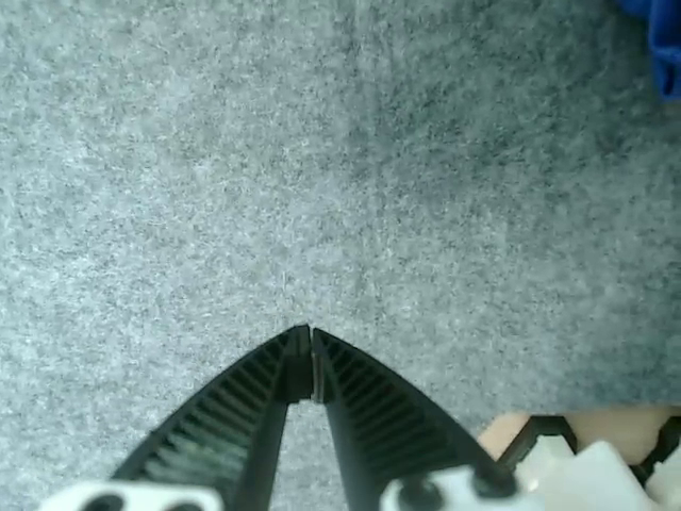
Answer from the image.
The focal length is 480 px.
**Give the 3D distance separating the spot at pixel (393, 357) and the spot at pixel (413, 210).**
~61 mm

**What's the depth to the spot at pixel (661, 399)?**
~188 mm

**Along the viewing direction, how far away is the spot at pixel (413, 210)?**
~177 mm

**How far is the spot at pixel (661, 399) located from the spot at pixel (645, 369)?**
~14 mm

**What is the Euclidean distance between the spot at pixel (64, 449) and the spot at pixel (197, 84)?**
~181 mm

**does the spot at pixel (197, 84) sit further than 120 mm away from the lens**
Yes

